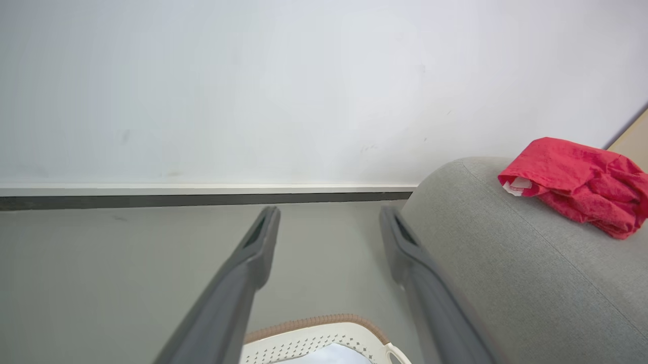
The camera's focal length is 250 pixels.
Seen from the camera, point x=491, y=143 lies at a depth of 88.9 centimeters.
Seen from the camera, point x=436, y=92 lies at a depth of 65.8 centimeters.
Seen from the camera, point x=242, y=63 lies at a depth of 46.8 centimeters.
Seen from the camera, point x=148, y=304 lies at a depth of 44.5 centimeters.
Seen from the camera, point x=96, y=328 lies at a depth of 39.2 centimeters.
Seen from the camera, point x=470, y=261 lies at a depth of 45.6 centimeters.
